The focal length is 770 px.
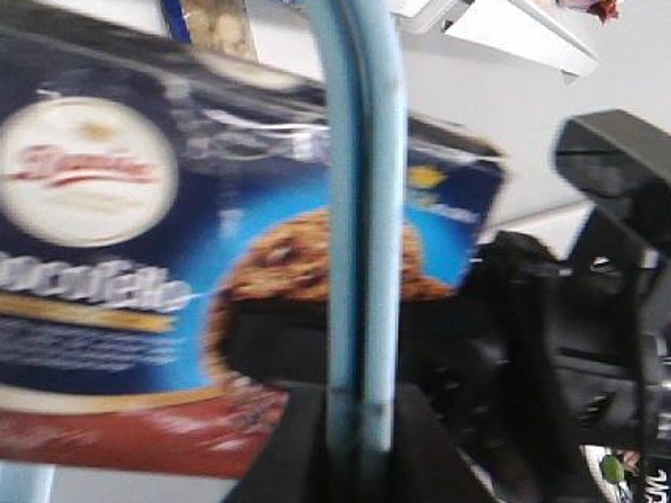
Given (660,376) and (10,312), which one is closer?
(10,312)

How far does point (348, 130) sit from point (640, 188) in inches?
6.84

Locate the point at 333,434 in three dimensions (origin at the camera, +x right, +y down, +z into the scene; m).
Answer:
(0.000, 0.025, 0.104)

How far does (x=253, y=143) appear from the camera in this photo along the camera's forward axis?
0.628 feet

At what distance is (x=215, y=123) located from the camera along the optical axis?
18.2 centimetres

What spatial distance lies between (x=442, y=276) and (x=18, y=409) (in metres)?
0.124

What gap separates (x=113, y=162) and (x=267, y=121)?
37mm

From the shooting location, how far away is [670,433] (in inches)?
11.20

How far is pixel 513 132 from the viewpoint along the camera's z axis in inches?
52.12

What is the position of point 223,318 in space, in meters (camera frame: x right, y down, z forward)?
(-0.031, 0.019, 0.219)

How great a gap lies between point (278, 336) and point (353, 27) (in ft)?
0.463

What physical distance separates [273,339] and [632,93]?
3.858ft

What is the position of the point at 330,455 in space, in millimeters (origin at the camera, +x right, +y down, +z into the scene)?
(-1, 27, 104)

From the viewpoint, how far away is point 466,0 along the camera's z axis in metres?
0.375

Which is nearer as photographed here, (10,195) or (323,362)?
(10,195)

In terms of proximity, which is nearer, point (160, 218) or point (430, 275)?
point (160, 218)

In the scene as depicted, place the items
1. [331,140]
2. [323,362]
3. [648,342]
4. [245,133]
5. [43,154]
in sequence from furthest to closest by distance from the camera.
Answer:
[648,342]
[323,362]
[245,133]
[43,154]
[331,140]

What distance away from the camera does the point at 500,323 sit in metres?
0.240

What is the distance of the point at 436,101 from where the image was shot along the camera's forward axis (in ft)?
4.452

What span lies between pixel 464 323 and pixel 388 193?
142 millimetres

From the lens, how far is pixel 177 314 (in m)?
0.210

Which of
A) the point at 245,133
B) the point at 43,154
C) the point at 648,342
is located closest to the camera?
the point at 43,154

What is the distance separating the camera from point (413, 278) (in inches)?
9.25
